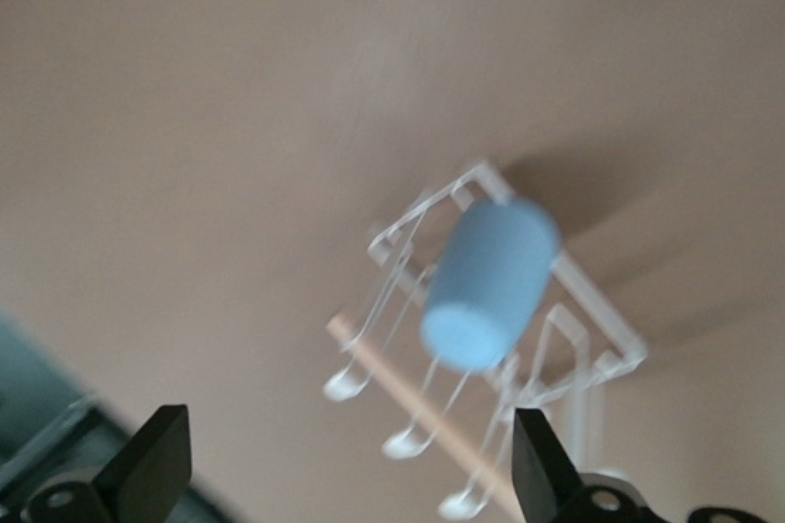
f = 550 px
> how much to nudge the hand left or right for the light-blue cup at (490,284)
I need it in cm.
7.2 cm right, more or less.
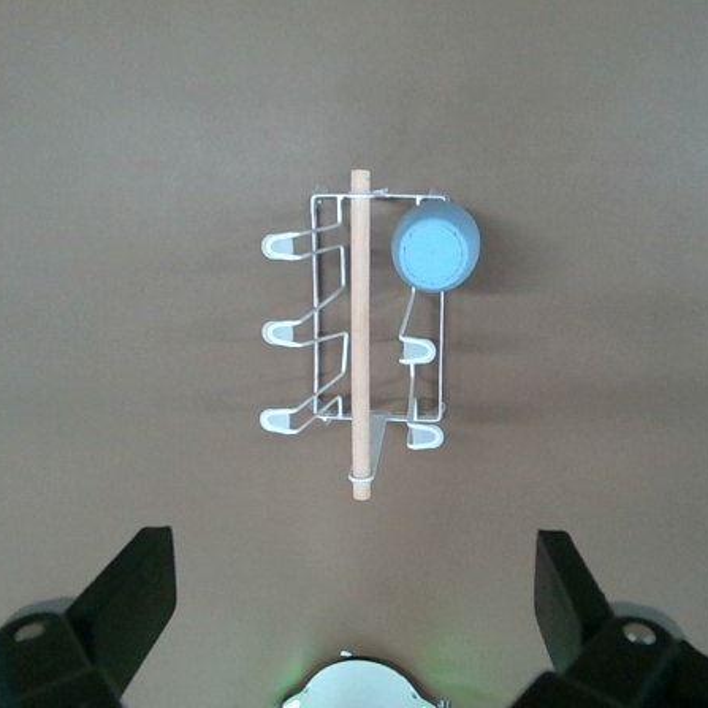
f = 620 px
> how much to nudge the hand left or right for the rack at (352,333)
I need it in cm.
2.0 cm left, more or less.
